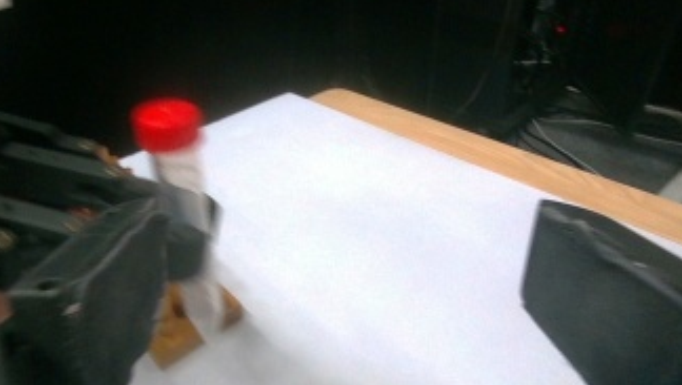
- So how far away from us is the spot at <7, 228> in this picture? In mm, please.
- 144mm
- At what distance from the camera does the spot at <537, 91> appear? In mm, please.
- 1887mm
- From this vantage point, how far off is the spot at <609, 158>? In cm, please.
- 170.4cm
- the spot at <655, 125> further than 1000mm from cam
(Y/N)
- Y
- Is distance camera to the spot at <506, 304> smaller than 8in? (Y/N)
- N
